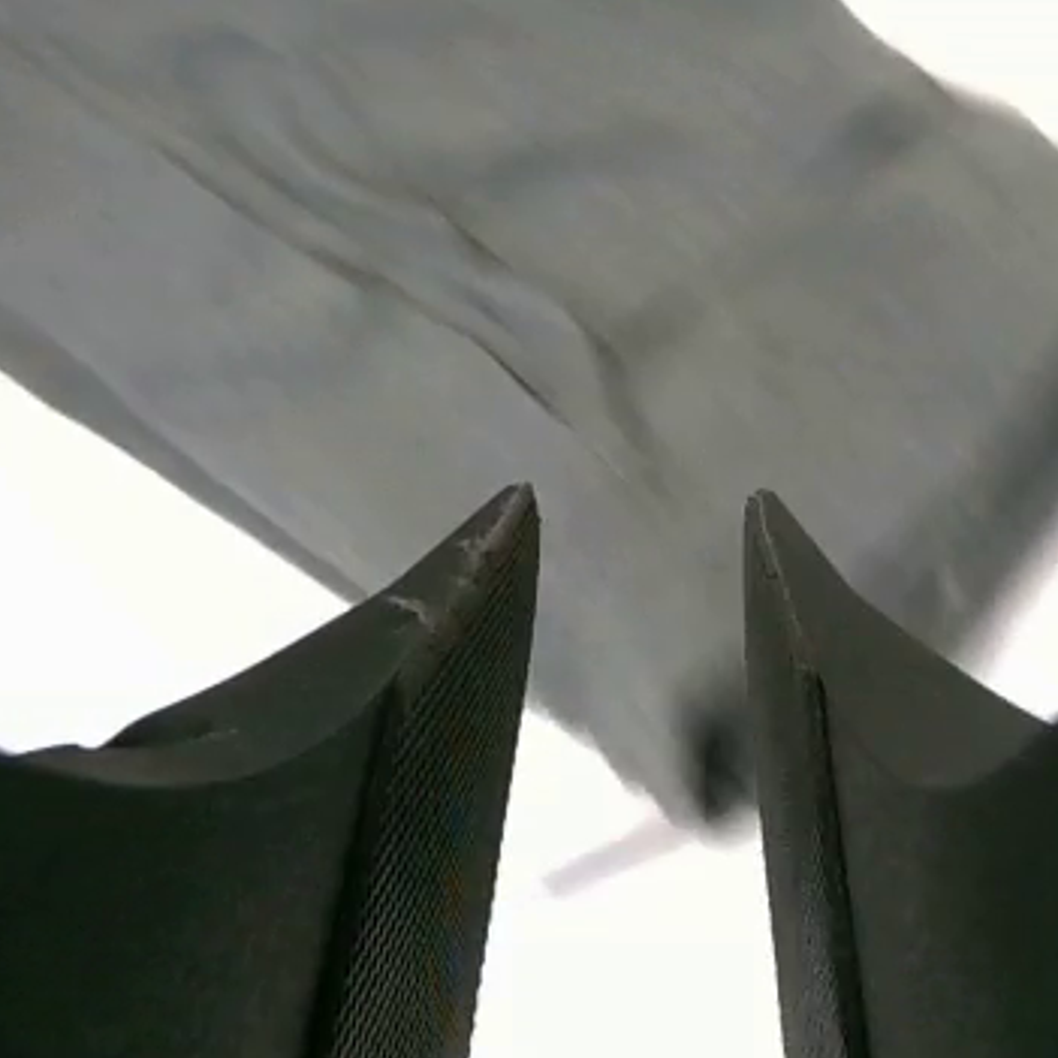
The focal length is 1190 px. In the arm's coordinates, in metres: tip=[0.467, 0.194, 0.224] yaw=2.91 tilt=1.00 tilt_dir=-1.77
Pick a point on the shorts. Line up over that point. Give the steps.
Shorts: at (447, 188)
Where the gripper would land: (707, 518)
Gap right in the image ~ -0.081 m
Gap up in the image ~ 0.102 m
Image right, in the arm's axes = (cos(yaw), sin(yaw)) = (cos(2.91), sin(2.91)) = (-0.973, 0.230)
Image up, in the arm's axes = (-sin(yaw), cos(yaw)) = (-0.230, -0.973)
Move = gap right * image right + gap up * image up = -0.081 * (-0.973, 0.230) + 0.102 * (-0.230, -0.973) = (0.055, -0.118) m
Goal = tip + move = (0.467, 0.194) + (0.055, -0.118) = (0.522, 0.076) m
Length of the move = sqrt(0.055**2 + (-0.118)**2) = 0.130 m
Lined up already (within 0.02 m)? 0.130 >= 0.02, so no
